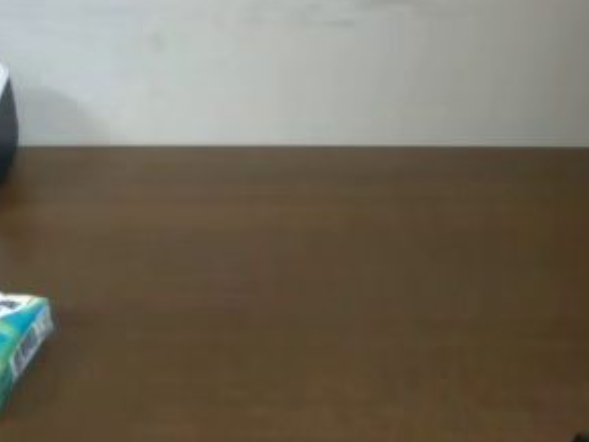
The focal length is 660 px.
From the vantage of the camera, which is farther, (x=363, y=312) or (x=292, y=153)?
(x=292, y=153)

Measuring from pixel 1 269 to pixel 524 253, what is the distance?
36.1 cm

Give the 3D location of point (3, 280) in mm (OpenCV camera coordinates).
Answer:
(-194, 39, 422)

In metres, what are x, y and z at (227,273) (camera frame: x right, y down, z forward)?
(-0.045, 0.035, 0.437)

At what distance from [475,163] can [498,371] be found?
0.277 metres

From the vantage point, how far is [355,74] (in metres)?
0.600

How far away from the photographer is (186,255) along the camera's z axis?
1.494 ft

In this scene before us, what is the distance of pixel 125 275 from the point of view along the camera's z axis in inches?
16.93

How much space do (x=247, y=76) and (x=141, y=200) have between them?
15.7cm

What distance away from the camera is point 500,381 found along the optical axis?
0.359 meters

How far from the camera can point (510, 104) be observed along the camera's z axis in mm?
621

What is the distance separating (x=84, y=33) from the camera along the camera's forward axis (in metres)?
0.571

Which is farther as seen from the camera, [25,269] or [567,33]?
[567,33]

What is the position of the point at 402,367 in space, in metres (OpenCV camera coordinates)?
(0.058, 0.080, 0.366)

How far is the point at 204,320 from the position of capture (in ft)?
1.293

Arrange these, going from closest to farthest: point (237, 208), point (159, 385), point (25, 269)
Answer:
point (159, 385) → point (25, 269) → point (237, 208)

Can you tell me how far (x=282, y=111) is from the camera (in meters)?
0.615

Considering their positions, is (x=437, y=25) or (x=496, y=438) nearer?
(x=496, y=438)

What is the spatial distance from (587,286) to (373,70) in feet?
0.867

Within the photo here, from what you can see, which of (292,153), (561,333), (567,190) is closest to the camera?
(561,333)

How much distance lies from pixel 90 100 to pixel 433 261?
345 millimetres

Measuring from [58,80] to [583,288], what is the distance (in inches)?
18.19

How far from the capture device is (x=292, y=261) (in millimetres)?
455
